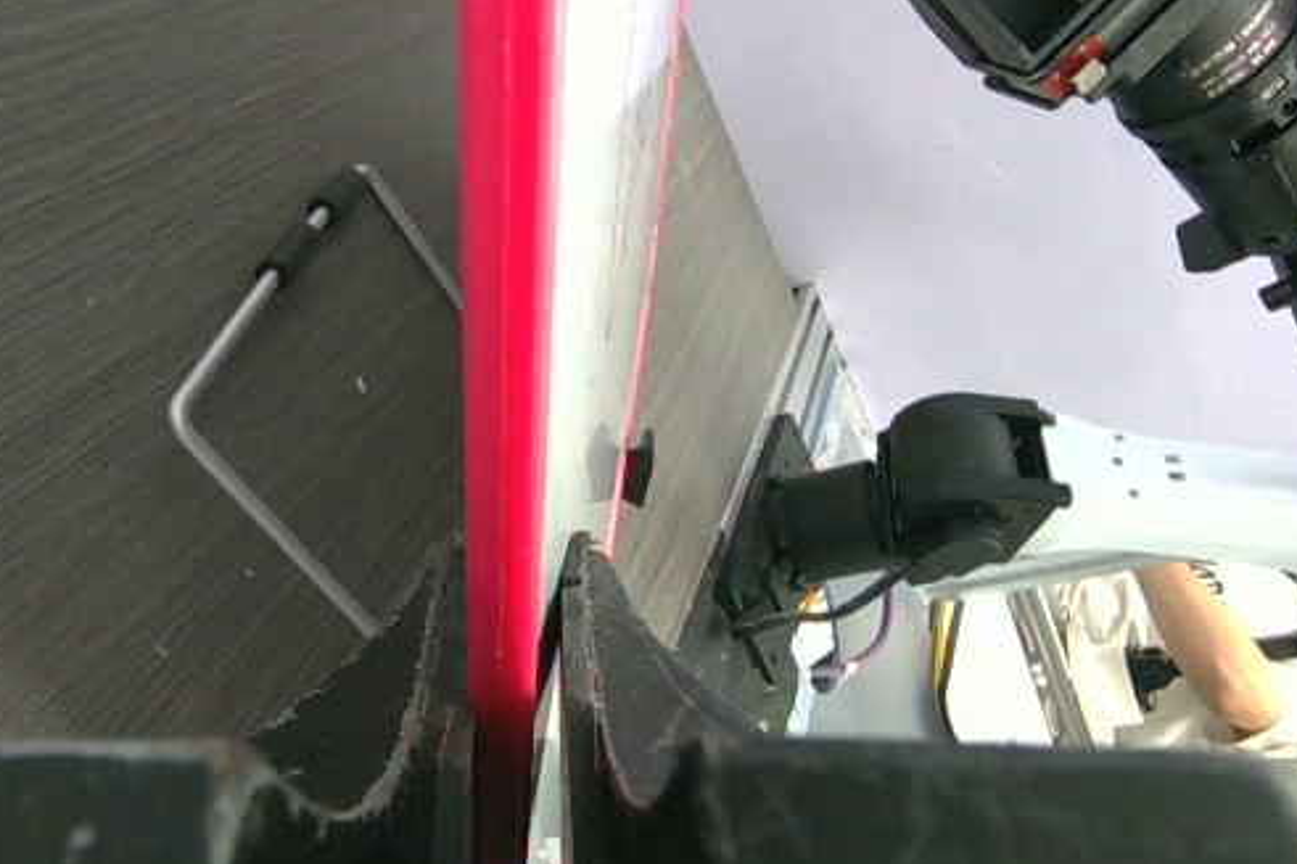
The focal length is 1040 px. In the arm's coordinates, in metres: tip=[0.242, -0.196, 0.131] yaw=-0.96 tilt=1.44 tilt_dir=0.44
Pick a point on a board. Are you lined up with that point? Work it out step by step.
Board: pixel (545, 434)
Going straight down, the gripper lands at: (39, 692)
Error right in the picture ≈ -0.054 m, after correcting for the viewing angle (in raw pixels, the point is right of the landing spot)
Error up in the picture ≈ -0.015 m, after correcting for the viewing angle (in raw pixels, the point is above the landing spot)
Picture right, in the arm's axes = (cos(yaw), sin(yaw)) = (cos(-0.96), sin(-0.96)) = (0.574, -0.819)
Picture up, in the arm's axes = (-sin(yaw), cos(yaw)) = (0.819, 0.574)
Move = error right * picture right + error up * picture up = -0.054 * (0.574, -0.819) + (-0.015) * (0.819, 0.574) = (-0.043, 0.036) m
Goal = tip + move = (0.242, -0.196) + (-0.043, 0.036) = (0.199, -0.160) m
Distance to move = sqrt((-0.043)^2 + 0.036^2) = 0.056 m
Lined up (within 0.02 m)? 0.056 >= 0.02, so no
